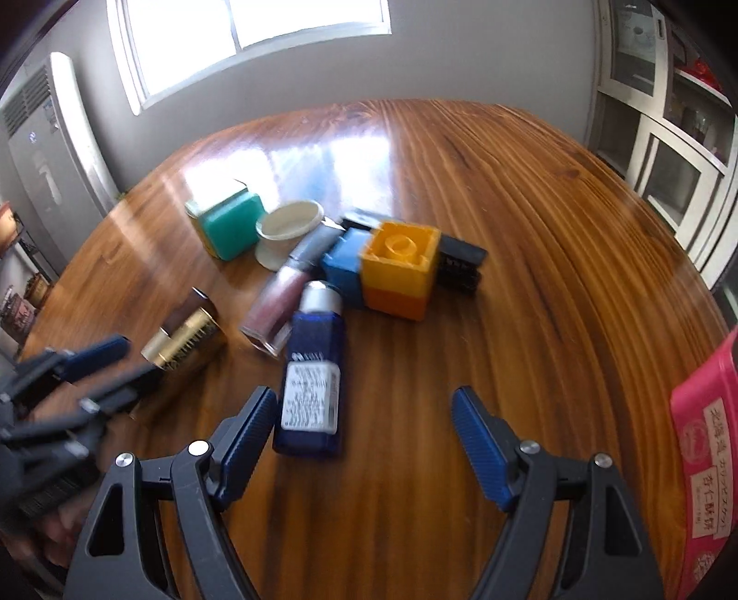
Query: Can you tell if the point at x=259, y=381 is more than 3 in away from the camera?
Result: Yes
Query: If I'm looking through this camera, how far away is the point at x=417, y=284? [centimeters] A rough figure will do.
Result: About 13 cm
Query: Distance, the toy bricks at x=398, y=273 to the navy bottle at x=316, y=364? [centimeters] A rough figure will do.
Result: About 5 cm
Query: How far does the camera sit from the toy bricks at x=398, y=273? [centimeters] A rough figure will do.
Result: About 13 cm
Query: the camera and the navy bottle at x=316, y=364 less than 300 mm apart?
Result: Yes
